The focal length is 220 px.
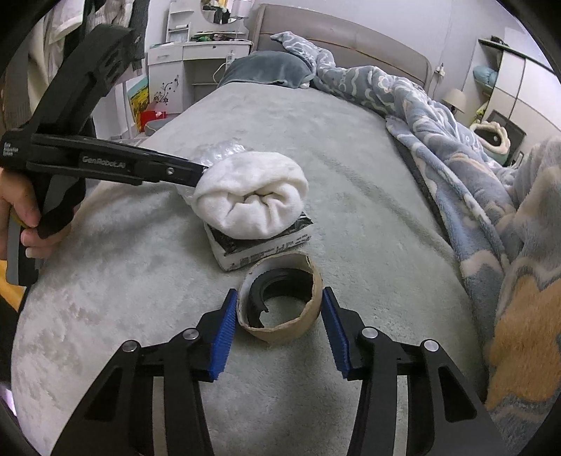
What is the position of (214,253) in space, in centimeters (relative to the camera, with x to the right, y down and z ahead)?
(-4.3, 1.2, 13.9)

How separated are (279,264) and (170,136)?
29.6 centimetres

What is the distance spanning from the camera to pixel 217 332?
0.251 ft

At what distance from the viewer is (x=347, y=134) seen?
0.394 m

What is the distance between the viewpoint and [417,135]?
1.235 ft

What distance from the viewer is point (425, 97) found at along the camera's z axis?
20.46 inches

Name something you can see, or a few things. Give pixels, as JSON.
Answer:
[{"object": "cardboard ring", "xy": [281, 298]}, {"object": "headboard", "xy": [351, 39]}]

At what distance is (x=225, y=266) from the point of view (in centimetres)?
13.5

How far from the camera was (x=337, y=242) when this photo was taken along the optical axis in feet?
0.575

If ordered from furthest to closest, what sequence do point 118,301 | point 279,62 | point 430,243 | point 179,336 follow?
point 279,62, point 430,243, point 118,301, point 179,336

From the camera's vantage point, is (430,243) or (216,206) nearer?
(216,206)

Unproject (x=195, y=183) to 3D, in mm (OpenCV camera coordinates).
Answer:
(-65, -40, 153)

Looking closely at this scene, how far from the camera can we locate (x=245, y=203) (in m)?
0.121

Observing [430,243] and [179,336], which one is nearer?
[179,336]

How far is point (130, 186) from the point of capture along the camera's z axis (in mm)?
185

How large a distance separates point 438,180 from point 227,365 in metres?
0.348

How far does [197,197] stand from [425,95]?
2.923ft

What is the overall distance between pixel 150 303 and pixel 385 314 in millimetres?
159
